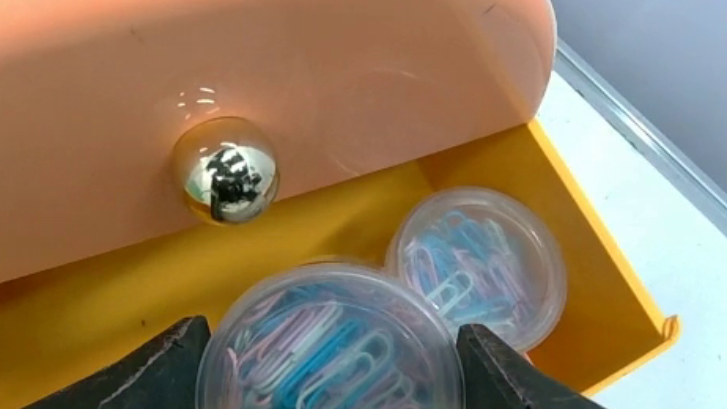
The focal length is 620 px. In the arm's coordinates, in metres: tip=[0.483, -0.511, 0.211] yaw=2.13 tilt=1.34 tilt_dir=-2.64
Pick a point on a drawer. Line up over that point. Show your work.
Drawer: pixel (603, 309)
Going straight down, the gripper lands at: (334, 336)
Gap right in the image ≈ 0.087 m
Gap up in the image ≈ 0.022 m
Image right, in the arm's axes = (cos(yaw), sin(yaw)) = (cos(2.13), sin(2.13)) = (-0.531, 0.848)
Image up, in the arm's axes = (-sin(yaw), cos(yaw)) = (-0.848, -0.531)
Move = gap right × image right + gap up × image up = 0.087 × (-0.531, 0.848) + 0.022 × (-0.848, -0.531) = (-0.065, 0.062) m
Goal = tip + move = (0.483, -0.511) + (-0.065, 0.062) = (0.418, -0.449) m
Distance to move = √((-0.065)² + 0.062²) = 0.090 m
Lined up to begin with (within 0.02 m)? 0.090 ≥ 0.02, so no
